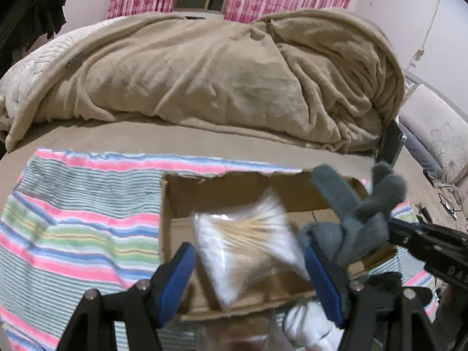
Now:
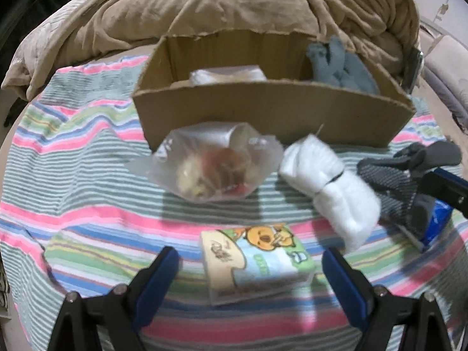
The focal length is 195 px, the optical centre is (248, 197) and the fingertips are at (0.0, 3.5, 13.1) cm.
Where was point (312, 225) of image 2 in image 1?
out of view
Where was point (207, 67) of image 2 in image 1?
[209, 206]
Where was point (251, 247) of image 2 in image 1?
out of view
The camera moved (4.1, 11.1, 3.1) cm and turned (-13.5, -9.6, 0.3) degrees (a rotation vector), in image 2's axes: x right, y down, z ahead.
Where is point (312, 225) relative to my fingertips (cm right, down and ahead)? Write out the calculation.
Same point in image 1: out of view, so can't triangulate
Depth by eye ≈ 15.1 cm
Right of the camera ≈ 5.2 cm
Down from the camera ≈ 2.3 cm
Offset = (right, down, depth) − fingertips = (5.2, 2.3, 15.1) − (0.0, 3.5, 13.1) = (5.2, -1.2, 2.0) cm
Would the fingertips close on that exact spot? no
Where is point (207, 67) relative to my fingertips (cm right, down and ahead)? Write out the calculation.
Same point in image 1: (209, 206)
Lens distortion: too large to triangulate
Depth by eye ≈ 18.5 cm
Right of the camera ≈ -4.8 cm
Down from the camera ≈ -15.1 cm
Offset = (right, down, depth) − fingertips = (-4.8, -15.1, 18.5) − (0.0, 3.5, 13.1) = (-4.8, -18.6, 5.4) cm
Would the fingertips close on that exact spot? no
